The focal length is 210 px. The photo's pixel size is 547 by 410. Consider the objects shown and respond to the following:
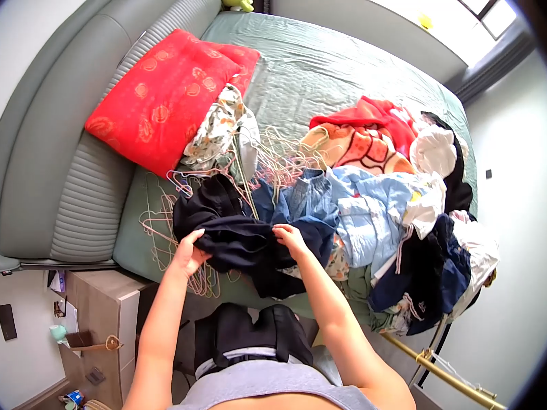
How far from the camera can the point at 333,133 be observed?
0.812 meters

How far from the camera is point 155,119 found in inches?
25.20

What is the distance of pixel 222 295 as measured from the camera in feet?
2.789

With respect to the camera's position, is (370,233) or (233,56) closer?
(370,233)

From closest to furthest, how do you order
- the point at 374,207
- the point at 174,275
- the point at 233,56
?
the point at 174,275, the point at 374,207, the point at 233,56

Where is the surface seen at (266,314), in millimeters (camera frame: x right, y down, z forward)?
(-16, 367, 637)

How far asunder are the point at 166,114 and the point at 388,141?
0.920m

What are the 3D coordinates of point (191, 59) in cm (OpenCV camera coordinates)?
(-34.0, -64.6, 71.1)

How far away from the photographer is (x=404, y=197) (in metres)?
0.702

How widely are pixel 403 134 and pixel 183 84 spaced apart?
1003 millimetres

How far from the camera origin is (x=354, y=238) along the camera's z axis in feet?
2.355

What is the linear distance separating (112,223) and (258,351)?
0.740m

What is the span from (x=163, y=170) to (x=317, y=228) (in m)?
0.633

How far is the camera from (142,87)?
0.566 m

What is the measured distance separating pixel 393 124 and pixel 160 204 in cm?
116.1

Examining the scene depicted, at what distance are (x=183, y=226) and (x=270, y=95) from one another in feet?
2.407

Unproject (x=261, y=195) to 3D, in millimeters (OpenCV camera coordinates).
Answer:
(-45, -34, 767)

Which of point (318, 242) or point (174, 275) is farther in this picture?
point (318, 242)

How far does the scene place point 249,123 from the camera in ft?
2.803

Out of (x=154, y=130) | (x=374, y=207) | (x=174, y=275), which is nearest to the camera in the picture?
(x=174, y=275)

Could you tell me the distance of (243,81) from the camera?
2.835 feet

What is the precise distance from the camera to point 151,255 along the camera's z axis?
0.760 meters
